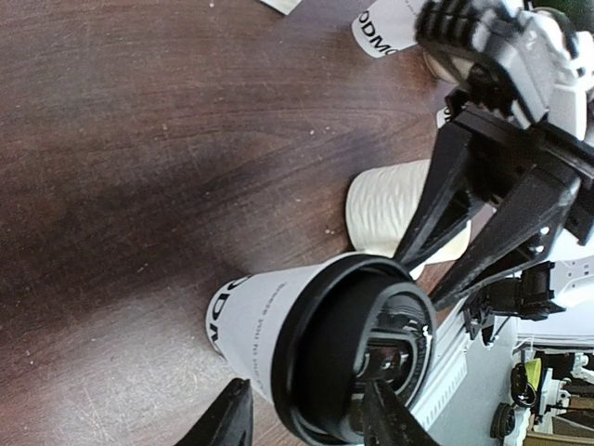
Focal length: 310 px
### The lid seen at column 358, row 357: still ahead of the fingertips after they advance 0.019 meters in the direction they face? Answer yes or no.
No

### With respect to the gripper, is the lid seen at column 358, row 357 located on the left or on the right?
Right

